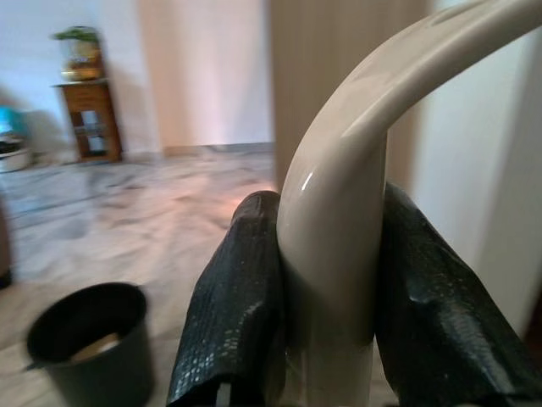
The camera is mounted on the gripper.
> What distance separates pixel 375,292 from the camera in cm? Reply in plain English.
Its depth is about 6.7 cm.
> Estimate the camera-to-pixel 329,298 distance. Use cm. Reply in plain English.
It's about 6.5 cm away.
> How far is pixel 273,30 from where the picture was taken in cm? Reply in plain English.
I'd say 94.4 cm.
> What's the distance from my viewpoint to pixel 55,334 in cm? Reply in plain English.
86.7 cm or so.
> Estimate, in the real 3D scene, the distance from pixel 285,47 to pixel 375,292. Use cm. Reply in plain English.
~100.1 cm
